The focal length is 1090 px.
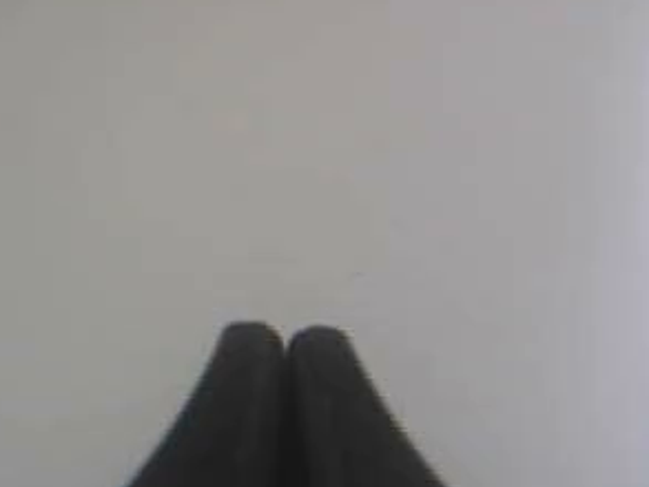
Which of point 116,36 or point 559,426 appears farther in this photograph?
point 116,36

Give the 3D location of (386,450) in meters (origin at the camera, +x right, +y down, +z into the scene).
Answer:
(0.005, 0.017, 0.093)

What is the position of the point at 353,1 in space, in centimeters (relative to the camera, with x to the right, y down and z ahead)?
(1.3, -11.0, 49.0)

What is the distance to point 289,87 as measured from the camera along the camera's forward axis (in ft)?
1.425

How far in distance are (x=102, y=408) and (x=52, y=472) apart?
2.4cm

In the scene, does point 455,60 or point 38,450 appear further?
point 455,60

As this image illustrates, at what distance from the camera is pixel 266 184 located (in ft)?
1.266

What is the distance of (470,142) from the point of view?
41.3 cm

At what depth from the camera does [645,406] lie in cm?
32.2

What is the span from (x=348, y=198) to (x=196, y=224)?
0.055 meters

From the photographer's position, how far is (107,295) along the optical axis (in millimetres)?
340

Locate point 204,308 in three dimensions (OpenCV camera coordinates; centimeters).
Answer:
(-3.7, 2.0, 33.8)

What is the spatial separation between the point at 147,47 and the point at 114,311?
155 mm

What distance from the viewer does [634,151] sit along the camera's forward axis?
41.4cm

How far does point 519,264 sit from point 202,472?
28.5 centimetres

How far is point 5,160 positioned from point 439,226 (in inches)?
6.15

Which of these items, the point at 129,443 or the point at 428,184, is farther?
the point at 428,184

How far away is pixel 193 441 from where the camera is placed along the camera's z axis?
92mm

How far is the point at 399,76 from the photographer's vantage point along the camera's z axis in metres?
0.444

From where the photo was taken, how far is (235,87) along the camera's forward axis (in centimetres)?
43.2

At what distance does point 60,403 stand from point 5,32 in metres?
0.208
